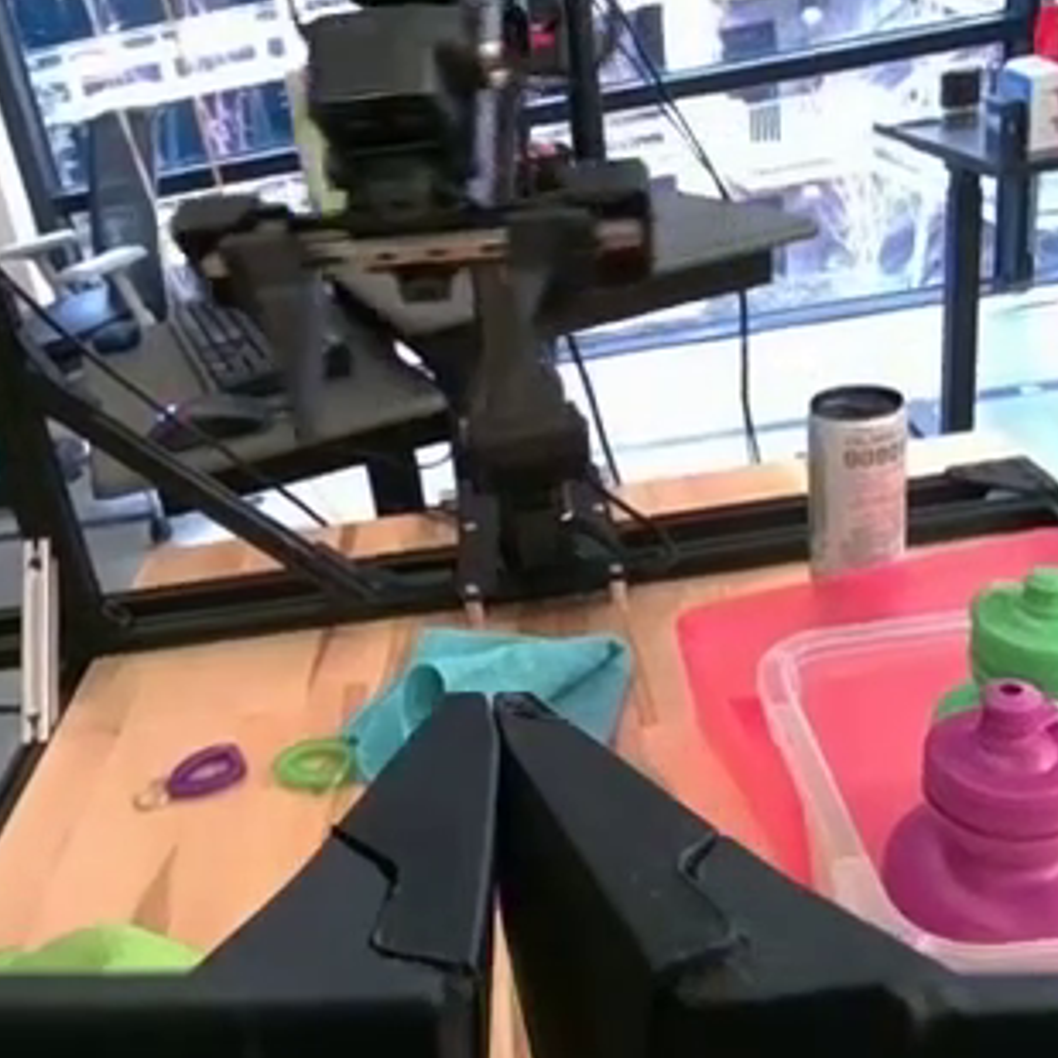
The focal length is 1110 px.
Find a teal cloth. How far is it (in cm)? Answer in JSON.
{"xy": [463, 662], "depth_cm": 69.5}
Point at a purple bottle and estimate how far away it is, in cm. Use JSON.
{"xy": [1004, 867], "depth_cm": 33.9}
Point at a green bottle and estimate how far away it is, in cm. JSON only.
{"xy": [1042, 628], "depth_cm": 38.8}
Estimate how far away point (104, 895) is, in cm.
63.0
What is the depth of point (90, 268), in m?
3.038
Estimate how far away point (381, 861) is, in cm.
7.0
